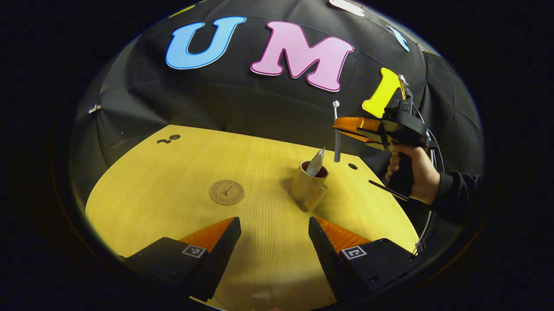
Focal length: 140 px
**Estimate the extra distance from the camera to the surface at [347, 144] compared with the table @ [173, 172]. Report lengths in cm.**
~32.3 cm

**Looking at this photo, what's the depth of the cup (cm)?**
~32.4 cm

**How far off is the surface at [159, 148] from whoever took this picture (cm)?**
~39.4 cm

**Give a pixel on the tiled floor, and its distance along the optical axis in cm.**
I'd need a view that shows the tiled floor, and this one doesn't.

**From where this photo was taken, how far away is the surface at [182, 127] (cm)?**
~57.7 cm

